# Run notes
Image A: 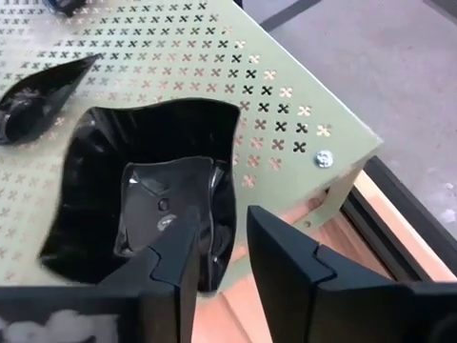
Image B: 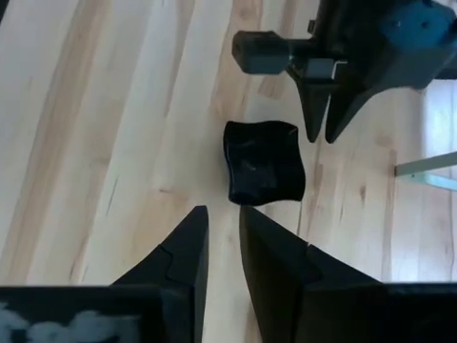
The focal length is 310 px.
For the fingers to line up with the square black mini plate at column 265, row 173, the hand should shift 6.0 cm right.
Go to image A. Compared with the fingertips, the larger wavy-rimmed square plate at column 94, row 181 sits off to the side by 6.6 cm left.
